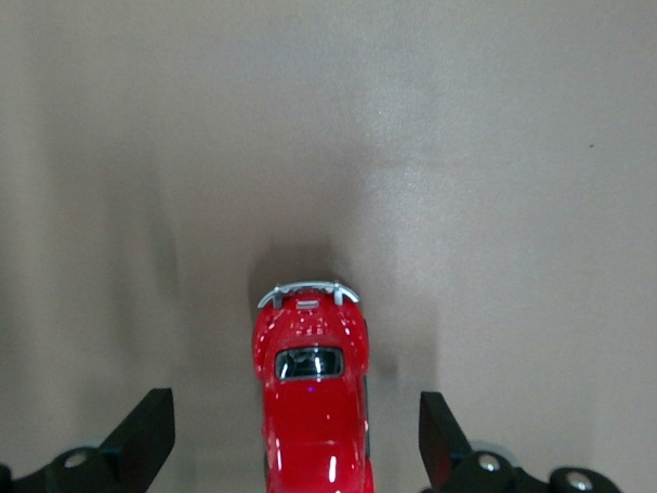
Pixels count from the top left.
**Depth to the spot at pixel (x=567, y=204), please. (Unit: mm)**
166 mm

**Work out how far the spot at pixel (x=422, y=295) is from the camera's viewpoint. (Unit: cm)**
17.0 cm

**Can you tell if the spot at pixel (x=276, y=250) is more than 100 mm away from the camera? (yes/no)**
Yes

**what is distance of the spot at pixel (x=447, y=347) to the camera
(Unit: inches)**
6.8 in

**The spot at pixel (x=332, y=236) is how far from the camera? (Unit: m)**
0.166 m

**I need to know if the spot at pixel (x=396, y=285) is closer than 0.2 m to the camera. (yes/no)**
Yes

